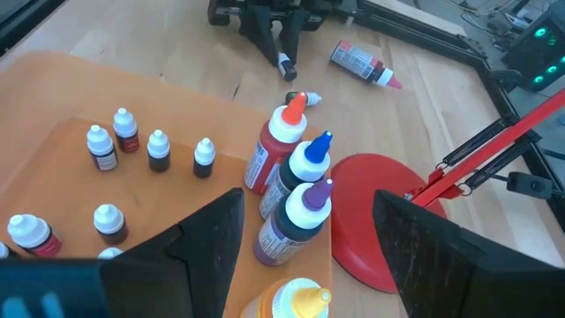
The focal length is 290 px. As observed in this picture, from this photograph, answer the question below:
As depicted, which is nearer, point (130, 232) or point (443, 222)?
point (443, 222)

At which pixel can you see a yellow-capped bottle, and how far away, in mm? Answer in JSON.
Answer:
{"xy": [291, 301], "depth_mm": 144}

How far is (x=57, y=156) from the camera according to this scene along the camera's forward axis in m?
0.245

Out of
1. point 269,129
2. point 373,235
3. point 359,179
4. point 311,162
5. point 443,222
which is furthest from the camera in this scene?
point 359,179

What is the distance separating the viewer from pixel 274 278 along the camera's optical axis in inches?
9.55

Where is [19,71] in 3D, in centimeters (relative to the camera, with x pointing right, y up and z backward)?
(-19.9, 6.7, -21.7)

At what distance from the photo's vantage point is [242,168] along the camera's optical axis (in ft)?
0.968

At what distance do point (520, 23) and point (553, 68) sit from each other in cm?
154.5

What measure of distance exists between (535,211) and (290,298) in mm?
439

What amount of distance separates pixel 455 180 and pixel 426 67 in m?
0.393

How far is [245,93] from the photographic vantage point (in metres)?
0.359

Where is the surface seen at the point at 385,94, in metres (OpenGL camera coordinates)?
(0.166, 0.101, -0.455)

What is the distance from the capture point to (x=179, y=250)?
62 mm

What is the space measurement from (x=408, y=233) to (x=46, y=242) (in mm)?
224

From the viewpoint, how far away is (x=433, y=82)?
525mm

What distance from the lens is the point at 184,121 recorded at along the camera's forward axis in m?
0.274

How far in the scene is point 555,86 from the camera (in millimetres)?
2199

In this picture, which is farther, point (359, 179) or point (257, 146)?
point (359, 179)
